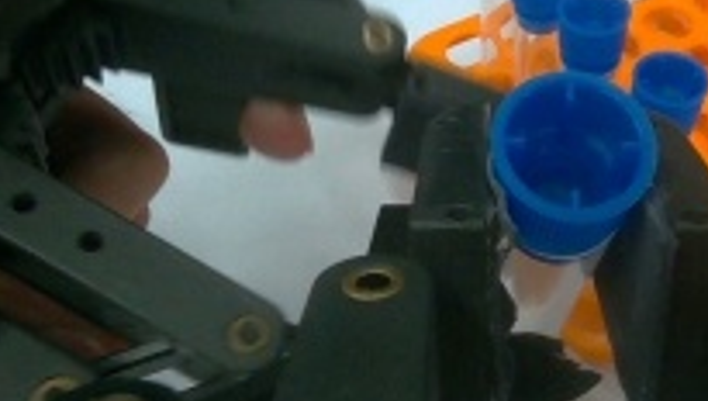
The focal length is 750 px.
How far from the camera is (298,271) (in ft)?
0.902

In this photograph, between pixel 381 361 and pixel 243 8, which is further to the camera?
pixel 243 8

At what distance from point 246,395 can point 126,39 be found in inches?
3.19

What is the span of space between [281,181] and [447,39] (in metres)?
0.088

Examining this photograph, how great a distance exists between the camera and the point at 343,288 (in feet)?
0.233

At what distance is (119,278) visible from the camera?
106 millimetres

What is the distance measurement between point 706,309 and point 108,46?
0.340 feet

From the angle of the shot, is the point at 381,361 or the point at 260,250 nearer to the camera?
the point at 381,361

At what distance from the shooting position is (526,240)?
86mm

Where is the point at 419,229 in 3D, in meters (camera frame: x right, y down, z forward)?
(0.007, 0.003, 0.076)

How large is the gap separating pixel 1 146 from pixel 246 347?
48 mm

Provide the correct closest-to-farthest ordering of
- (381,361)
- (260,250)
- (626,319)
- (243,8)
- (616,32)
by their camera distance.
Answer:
(381,361), (626,319), (243,8), (616,32), (260,250)

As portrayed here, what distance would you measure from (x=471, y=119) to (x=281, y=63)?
0.139 feet

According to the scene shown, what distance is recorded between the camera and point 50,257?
0.105m

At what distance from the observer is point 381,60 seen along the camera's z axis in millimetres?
127

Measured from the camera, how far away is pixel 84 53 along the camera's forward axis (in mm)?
131

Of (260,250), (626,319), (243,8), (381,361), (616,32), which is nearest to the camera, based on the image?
(381,361)

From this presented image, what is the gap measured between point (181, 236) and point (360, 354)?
9.48 inches

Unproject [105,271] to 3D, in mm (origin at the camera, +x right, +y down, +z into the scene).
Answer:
(-32, 9, 106)

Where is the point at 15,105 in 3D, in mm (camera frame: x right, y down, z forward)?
(-52, -15, 125)

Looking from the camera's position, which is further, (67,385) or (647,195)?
(67,385)

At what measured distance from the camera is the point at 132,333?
0.107m

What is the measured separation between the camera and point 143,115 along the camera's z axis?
335mm
